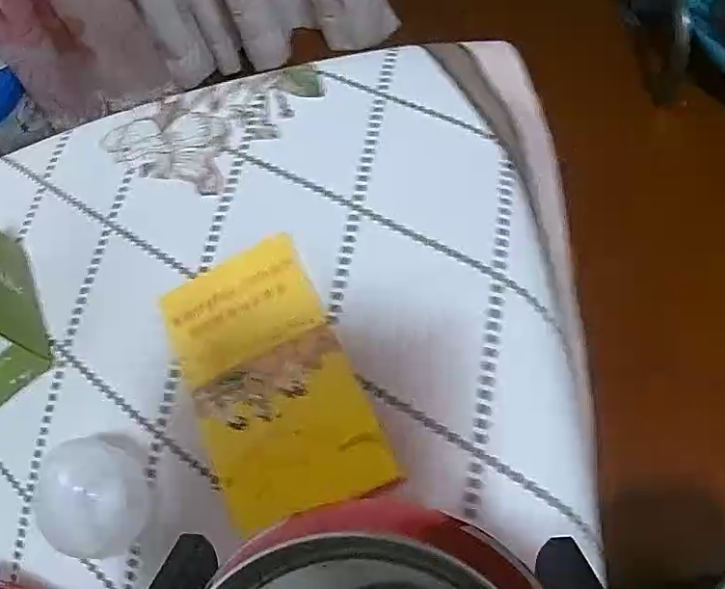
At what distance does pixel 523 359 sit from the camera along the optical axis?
0.195 meters

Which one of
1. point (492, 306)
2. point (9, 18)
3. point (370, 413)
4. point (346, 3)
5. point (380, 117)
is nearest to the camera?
point (370, 413)

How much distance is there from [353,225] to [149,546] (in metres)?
0.140

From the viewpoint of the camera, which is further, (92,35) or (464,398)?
(92,35)

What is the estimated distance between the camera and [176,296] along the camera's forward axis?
0.218 meters

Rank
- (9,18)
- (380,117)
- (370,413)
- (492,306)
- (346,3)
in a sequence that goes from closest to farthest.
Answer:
(370,413) < (492,306) < (380,117) < (9,18) < (346,3)

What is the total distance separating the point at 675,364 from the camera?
1.994 feet

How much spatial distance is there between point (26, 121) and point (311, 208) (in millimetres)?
823

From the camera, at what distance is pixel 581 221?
2.315 ft

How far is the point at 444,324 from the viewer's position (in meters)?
0.204

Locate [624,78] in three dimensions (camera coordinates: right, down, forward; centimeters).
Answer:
(38.7, -34.1, 80.1)

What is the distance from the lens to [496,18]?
89.7cm

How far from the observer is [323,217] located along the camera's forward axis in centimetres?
23.2

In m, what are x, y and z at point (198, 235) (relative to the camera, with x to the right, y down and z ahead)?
(-0.067, -0.025, 0.239)

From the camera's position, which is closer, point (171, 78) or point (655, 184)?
point (655, 184)

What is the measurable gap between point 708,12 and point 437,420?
77.6cm

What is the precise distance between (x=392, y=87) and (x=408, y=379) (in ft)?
0.444

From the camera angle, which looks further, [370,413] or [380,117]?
[380,117]

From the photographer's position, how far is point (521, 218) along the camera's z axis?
22.1 cm

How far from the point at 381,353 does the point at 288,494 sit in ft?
0.189

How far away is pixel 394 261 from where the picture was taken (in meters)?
0.218

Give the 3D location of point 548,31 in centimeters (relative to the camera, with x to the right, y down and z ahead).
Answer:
(29.1, -43.6, 86.7)

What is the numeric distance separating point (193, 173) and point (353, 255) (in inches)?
3.50
